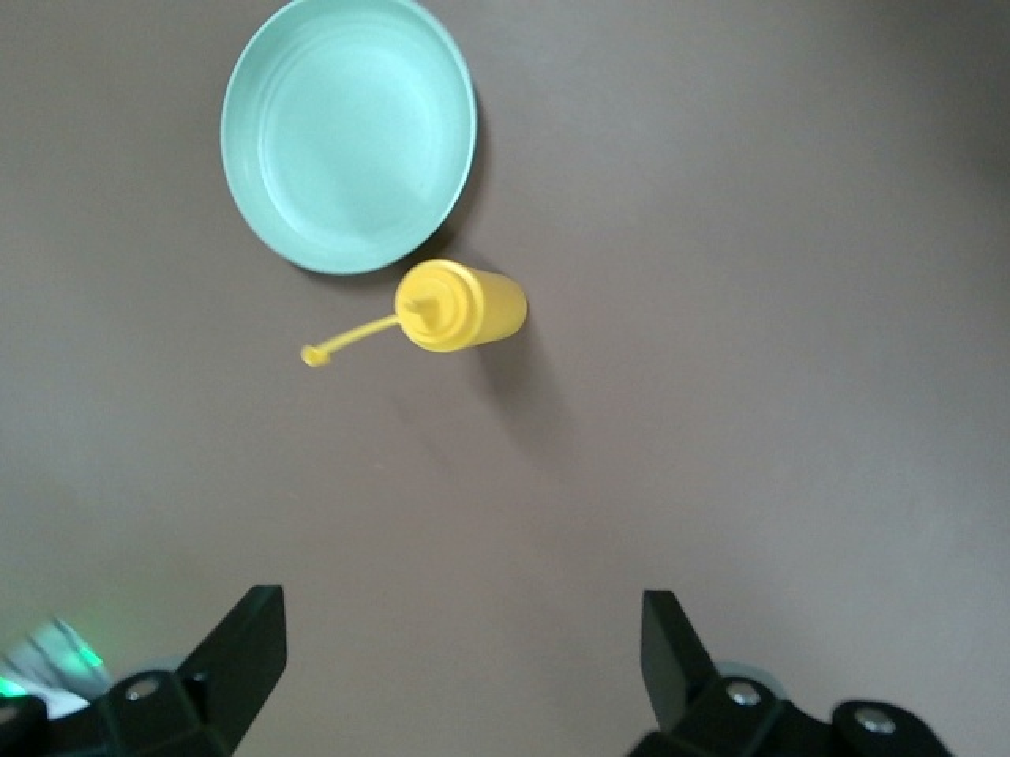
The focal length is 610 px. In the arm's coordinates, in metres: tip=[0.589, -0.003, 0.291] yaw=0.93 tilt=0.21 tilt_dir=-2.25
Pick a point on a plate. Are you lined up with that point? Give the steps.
Plate: at (349, 114)
Spot straight below the gripper: (574, 420)
Gap right in the image: about -0.167 m
Gap up in the image: about 0.226 m
Image right, in the arm's axes = (cos(yaw), sin(yaw)) = (cos(0.93), sin(0.93)) = (0.598, 0.802)
Image up, in the arm's axes = (-sin(yaw), cos(yaw)) = (-0.802, 0.598)
Move = gap right * image right + gap up * image up = -0.167 * (0.598, 0.802) + 0.226 * (-0.802, 0.598) = (-0.281, 0.001) m
Goal = tip + move = (0.589, -0.003) + (-0.281, 0.001) = (0.308, -0.002) m
Length of the move = sqrt((-0.281)^2 + 0.001^2) = 0.281 m
Lined up (within 0.02 m)? 0.281 >= 0.02, so no
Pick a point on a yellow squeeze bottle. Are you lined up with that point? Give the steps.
Yellow squeeze bottle: at (450, 306)
Spot straight below the gripper: (574, 420)
Gap right in the image: about -0.049 m
Gap up in the image: about 0.081 m
Image right, in the arm's axes = (cos(yaw), sin(yaw)) = (cos(0.93), sin(0.93)) = (0.598, 0.802)
Image up, in the arm's axes = (-sin(yaw), cos(yaw)) = (-0.802, 0.598)
Move = gap right * image right + gap up * image up = -0.049 * (0.598, 0.802) + 0.081 * (-0.802, 0.598) = (-0.094, 0.009) m
Goal = tip + move = (0.589, -0.003) + (-0.094, 0.009) = (0.495, 0.006) m
Length of the move = sqrt((-0.094)^2 + 0.009^2) = 0.094 m
Lined up (within 0.02 m)? 0.094 >= 0.02, so no
